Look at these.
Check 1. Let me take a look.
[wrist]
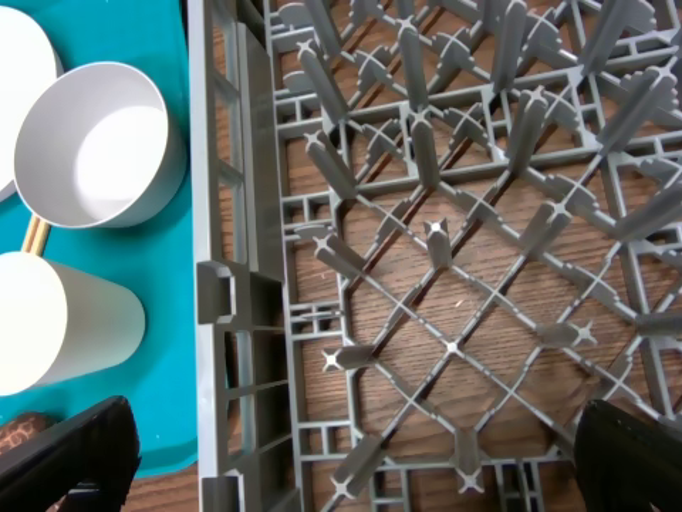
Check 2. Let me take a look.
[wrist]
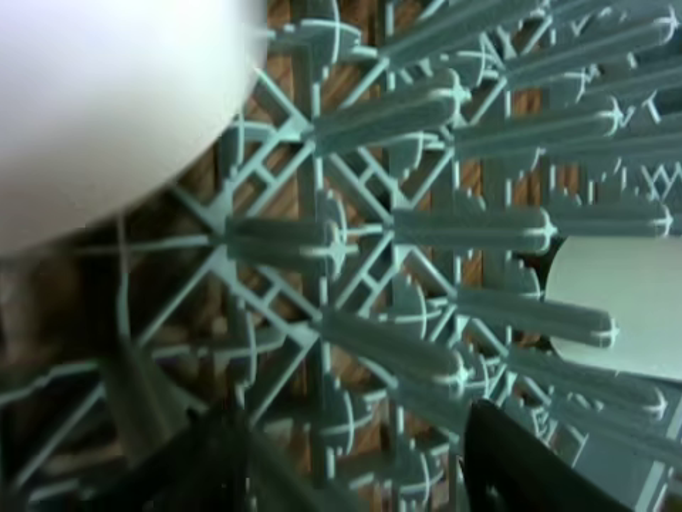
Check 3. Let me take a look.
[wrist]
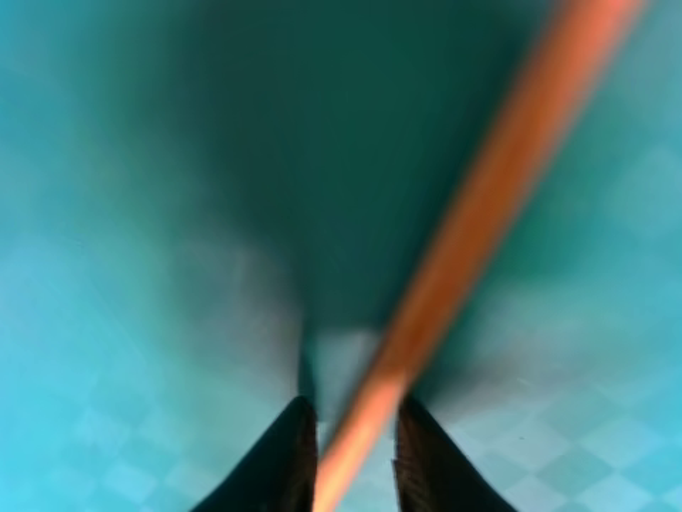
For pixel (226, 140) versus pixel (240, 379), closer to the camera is pixel (226, 140).
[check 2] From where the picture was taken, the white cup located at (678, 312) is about 184 millimetres away.
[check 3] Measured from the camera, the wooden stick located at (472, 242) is 76 millimetres away.
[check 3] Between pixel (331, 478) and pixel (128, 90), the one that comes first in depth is pixel (128, 90).
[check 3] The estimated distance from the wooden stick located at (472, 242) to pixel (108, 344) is 77 millimetres.
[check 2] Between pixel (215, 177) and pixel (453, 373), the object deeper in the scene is pixel (215, 177).
